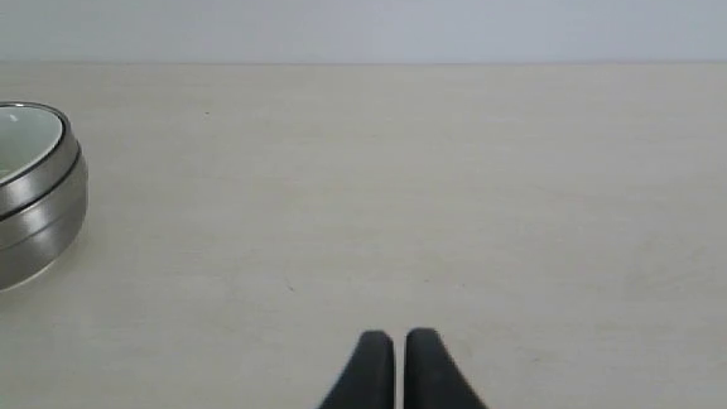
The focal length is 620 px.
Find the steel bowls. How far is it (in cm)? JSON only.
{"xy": [37, 211], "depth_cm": 36.4}
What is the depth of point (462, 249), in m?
0.410
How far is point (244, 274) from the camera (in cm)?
39.6
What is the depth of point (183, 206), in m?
0.463
